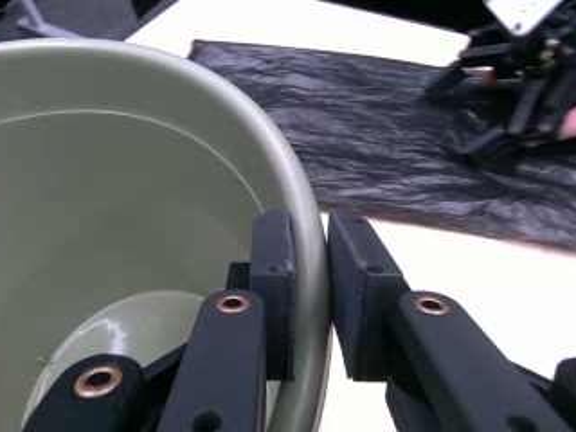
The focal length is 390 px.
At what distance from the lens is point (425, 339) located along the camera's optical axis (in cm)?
6.2

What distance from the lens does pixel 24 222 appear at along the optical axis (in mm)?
199

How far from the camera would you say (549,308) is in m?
0.289

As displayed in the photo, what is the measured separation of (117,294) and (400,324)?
0.198 metres

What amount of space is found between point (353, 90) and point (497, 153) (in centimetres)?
15.9

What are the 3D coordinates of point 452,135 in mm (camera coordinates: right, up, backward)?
(161, 78, -388)

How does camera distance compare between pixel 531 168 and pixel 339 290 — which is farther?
pixel 531 168

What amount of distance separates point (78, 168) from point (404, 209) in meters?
0.253

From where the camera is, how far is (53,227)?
20.5cm

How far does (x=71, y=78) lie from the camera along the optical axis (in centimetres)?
17.5

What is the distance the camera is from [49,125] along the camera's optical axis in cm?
18.6

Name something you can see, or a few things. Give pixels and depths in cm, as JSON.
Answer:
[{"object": "round olive-green plastic bucket", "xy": [72, 216], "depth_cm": 20.6}]

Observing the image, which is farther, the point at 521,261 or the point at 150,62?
the point at 521,261

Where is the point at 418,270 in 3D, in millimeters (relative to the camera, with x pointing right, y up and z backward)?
(102, -43, -311)

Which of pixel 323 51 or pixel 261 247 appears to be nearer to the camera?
pixel 261 247

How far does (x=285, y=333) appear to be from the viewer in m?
0.078

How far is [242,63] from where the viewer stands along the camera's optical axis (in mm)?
469

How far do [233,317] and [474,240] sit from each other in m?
0.304
